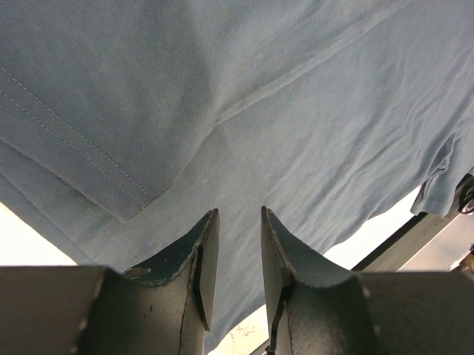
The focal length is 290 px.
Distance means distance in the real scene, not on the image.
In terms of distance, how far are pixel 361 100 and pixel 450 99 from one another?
0.538 feet

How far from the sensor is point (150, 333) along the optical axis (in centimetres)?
5.1

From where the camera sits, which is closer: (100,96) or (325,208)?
(100,96)

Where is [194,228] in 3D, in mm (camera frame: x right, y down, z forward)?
(-18, 19, 112)

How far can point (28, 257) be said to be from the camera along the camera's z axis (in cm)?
14.3

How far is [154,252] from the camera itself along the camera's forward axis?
18.8 centimetres

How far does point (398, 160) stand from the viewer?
311 millimetres

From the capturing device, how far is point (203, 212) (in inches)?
7.68

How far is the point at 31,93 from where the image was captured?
0.365 ft

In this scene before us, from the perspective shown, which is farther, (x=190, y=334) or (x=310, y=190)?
(x=310, y=190)

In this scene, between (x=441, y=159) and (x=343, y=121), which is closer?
(x=343, y=121)

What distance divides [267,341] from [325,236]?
175 millimetres

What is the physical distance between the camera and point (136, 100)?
13.4 centimetres

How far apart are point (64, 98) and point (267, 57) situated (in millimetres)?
104

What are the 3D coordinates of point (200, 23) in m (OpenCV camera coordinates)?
(-0.019, -0.072, 0.133)

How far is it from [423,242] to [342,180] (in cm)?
40.2

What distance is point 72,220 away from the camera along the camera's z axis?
0.15 meters
